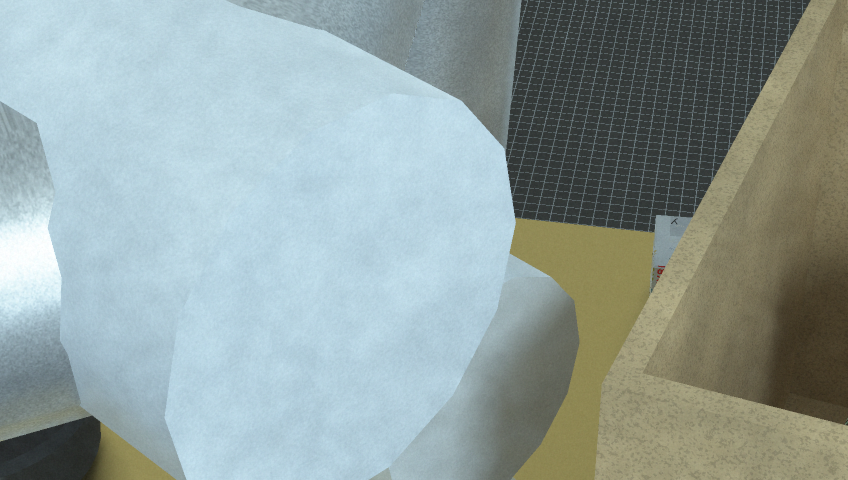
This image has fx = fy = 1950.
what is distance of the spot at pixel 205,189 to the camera 37.0 cm.
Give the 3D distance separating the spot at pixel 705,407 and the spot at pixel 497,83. 14.7 cm.
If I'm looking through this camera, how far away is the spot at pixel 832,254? 85.7 cm.
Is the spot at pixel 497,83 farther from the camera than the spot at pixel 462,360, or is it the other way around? The spot at pixel 497,83.
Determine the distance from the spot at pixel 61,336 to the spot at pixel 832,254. 52.8 cm.
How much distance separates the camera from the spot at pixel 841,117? 82.0 cm.
